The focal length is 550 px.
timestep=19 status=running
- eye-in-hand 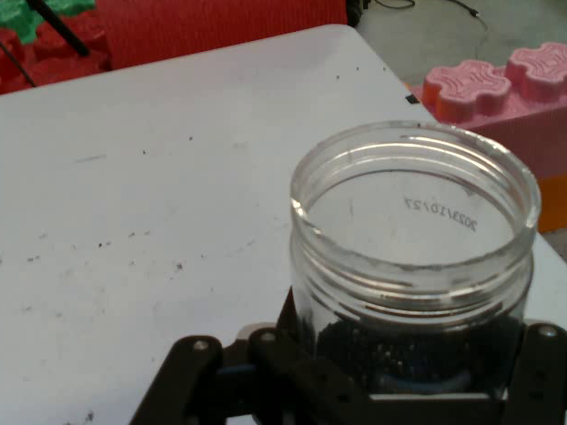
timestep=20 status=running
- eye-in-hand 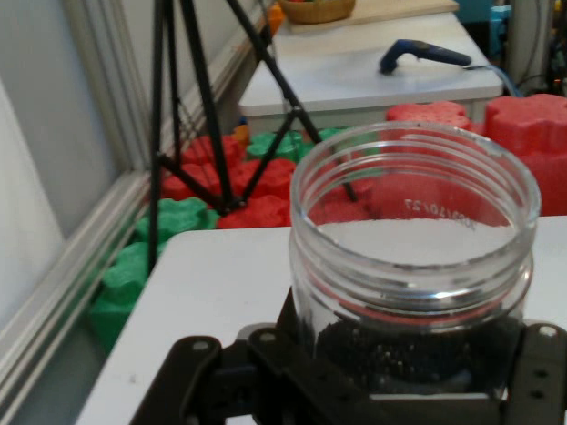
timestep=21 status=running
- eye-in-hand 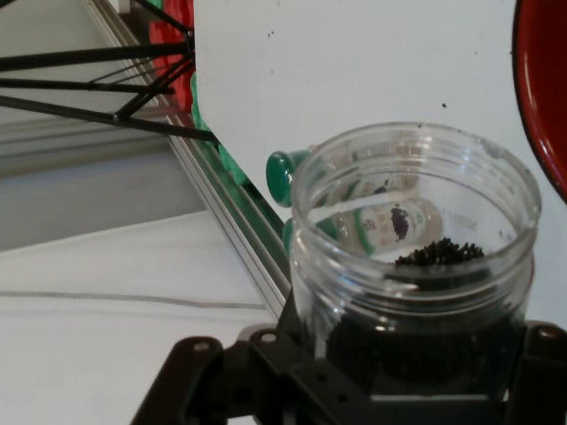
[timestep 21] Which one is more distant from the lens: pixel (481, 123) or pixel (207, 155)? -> Comparing pixel (481, 123) with pixel (207, 155), the object at greater depth is pixel (207, 155).
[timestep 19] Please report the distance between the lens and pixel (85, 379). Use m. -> Seen from the camera, pixel (85, 379) lies at a depth of 0.327 metres.
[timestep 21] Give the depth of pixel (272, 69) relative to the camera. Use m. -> The z-distance from the camera to pixel (272, 69) is 0.582 metres.
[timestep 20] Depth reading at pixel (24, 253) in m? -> The camera is separated from pixel (24, 253) by 0.822 metres.
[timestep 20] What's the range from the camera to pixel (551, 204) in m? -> Pixel (551, 204) lies at roughly 0.815 metres from the camera.
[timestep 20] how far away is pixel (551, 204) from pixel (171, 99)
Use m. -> Straight-line distance, pixel (171, 99) to pixel (551, 204): 0.669 metres.
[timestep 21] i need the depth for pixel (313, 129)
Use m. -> The camera sees pixel (313, 129) at a depth of 0.523 metres.
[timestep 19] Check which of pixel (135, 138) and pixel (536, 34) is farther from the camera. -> Of pixel (135, 138) and pixel (536, 34), the one farther from the camera is pixel (536, 34).
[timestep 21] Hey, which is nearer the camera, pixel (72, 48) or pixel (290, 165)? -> Of pixel (72, 48) and pixel (290, 165), the one in front from the camera's view is pixel (290, 165).
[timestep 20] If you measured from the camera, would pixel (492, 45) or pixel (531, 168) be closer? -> When pixel (492, 45) and pixel (531, 168) are compared by distance to the camera, the closer is pixel (531, 168).
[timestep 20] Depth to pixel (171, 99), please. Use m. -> The range from the camera to pixel (171, 99) is 1.029 metres.
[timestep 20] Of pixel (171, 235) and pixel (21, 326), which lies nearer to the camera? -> For pixel (171, 235) versus pixel (21, 326), closer to the camera is pixel (21, 326).
